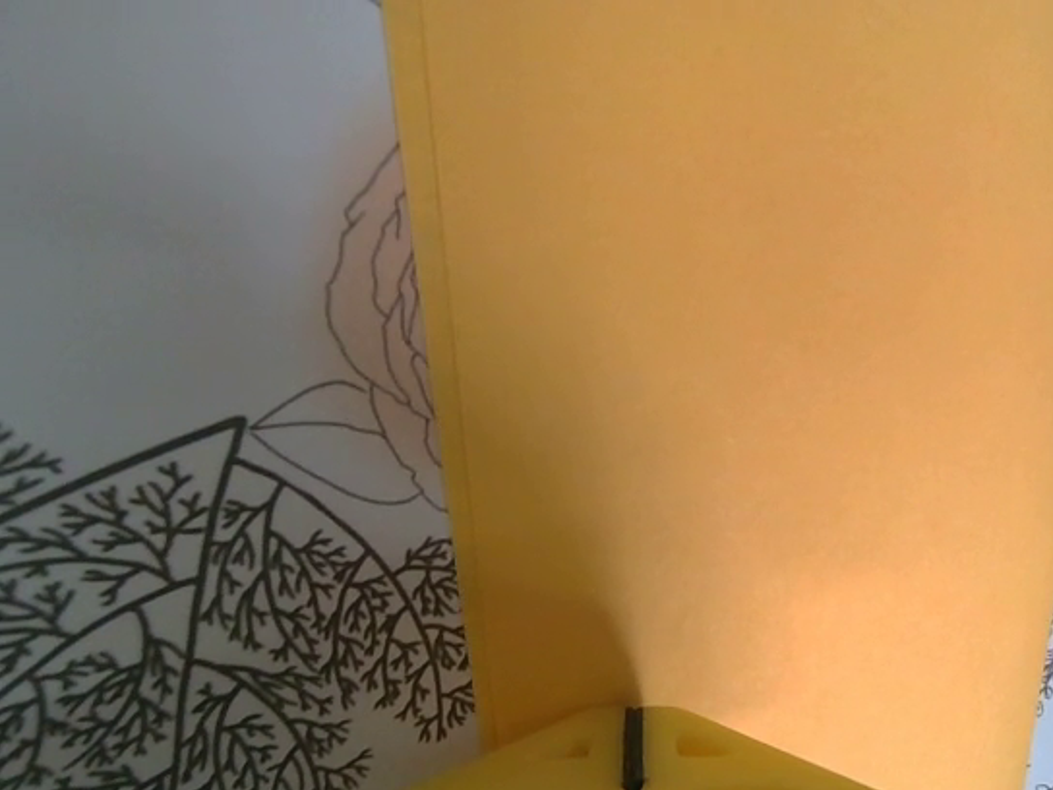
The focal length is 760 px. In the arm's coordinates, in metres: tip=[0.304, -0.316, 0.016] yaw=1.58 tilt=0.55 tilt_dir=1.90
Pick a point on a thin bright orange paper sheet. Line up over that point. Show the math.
Thin bright orange paper sheet: pixel (759, 260)
Where the gripper would land: (627, 736)
Offset right in the image ≈ 0.017 m
Offset up in the image ≈ 0.057 m
Image right, in the arm's axes = (cos(yaw), sin(yaw)) = (cos(1.58), sin(1.58)) = (-0.009, 1.000)
Image up, in the arm's axes = (-sin(yaw), cos(yaw)) = (-1.000, -0.009)
Move = offset right × image right + offset up × image up = 0.017 × (-0.009, 1.000) + 0.057 × (-1.000, -0.009) = (-0.057, 0.016) m
Goal = tip + move = (0.304, -0.316) + (-0.057, 0.016) = (0.247, -0.300) m
Distance to move = √((-0.057)² + 0.016²) = 0.059 m
Lined up to begin with (within 0.02 m)? 0.059 ≥ 0.02, so no
